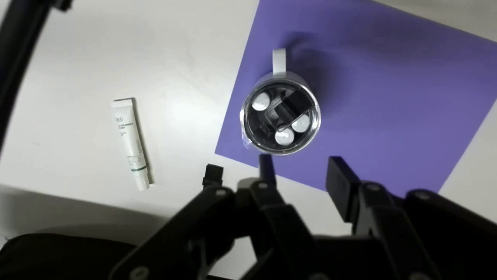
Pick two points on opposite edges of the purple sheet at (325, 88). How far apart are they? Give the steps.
True size ≈ 33.0 cm
Endpoints: (241, 63), (475, 134)
Apparent size = √((475 − 241)² + (134 − 63)²) = 245 px
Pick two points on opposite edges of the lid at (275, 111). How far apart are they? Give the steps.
True size ≈ 8.4 cm
Endpoints: (245, 100), (319, 127)
Apparent size = √((319 − 245)² + (127 − 100)²) = 79 px
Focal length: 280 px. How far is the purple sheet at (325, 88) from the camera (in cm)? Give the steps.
Depth = focal length × true size ÷ apparent size = 280 × 33.0 ÷ 245 = 37.7 cm
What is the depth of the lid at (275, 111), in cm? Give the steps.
Depth = focal length × true size ÷ apparent size = 280 × 8.4 ÷ 79 = 29.8 cm
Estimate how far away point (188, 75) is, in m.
0.401
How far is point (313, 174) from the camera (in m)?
0.429
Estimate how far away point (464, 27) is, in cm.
34.5
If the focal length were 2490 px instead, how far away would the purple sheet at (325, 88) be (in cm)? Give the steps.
Depth = focal length × true size ÷ apparent size = 2490 × 33.0 ÷ 245 = 335.4 cm
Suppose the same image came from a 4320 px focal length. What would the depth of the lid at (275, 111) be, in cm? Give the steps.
Depth = focal length × true size ÷ apparent size = 4320 × 8.4 ÷ 79 = 459.3 cm
